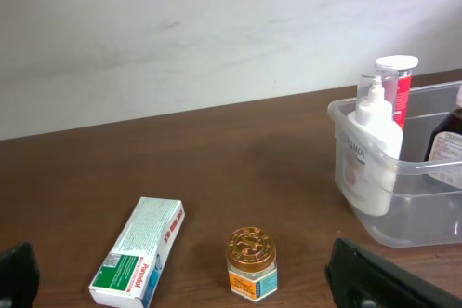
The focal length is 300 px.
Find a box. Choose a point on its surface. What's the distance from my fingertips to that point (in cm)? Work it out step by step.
Where the fingertips would meet: pixel (183, 256), depth: about 9.5 cm
Box: pixel (140, 254), depth: about 28.0 cm
Forward = object depth - fingertip depth = 28.0 - 9.5 = 18.5 cm
Right of the fingertips: about -4.1 cm
Down from the fingertips: about 6.4 cm
Total distance = sqrt(forward^2 + right^2 + down^2) = sqrt(18.5^2 + (-4.1)^2 + 6.4^2) = 20.0 cm
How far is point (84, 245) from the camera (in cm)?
34.5
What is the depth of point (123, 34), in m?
0.56
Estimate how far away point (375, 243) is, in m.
0.28
